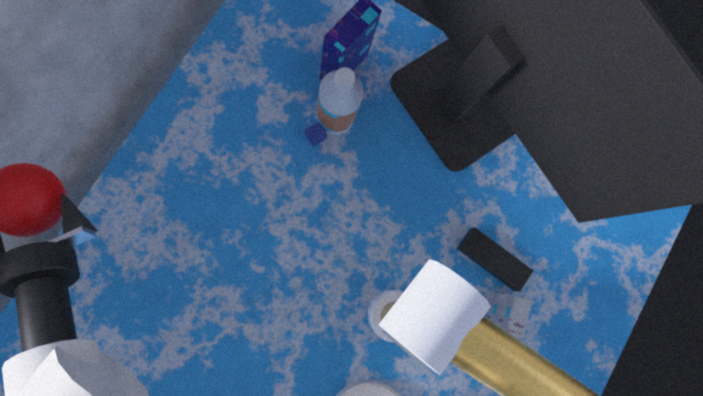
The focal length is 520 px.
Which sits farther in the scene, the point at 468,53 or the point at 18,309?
the point at 468,53

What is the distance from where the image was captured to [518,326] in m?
0.831

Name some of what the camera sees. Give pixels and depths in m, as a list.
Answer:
- box (350,38): 0.779 m
- monitor (565,98): 0.670 m
- block (315,133): 0.904 m
- bottle (339,100): 0.787 m

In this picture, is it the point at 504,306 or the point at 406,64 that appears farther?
the point at 406,64

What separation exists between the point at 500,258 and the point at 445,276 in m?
0.520

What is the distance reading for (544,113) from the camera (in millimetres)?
730

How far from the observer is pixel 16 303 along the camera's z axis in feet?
1.697

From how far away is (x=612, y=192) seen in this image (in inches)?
27.52

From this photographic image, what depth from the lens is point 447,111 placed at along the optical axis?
936 millimetres

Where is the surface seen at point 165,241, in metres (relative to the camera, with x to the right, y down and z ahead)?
(-0.318, 0.074, 0.881)

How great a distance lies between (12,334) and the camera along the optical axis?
836mm

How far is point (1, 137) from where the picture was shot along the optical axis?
2.197ft

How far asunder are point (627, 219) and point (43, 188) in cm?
95.0

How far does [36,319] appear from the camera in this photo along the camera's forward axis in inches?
19.82

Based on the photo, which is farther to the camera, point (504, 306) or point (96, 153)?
point (96, 153)

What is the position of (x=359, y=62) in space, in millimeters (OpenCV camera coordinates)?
(15, -248, 944)

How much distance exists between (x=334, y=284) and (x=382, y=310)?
96 mm

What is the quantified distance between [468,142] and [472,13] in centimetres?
26.9
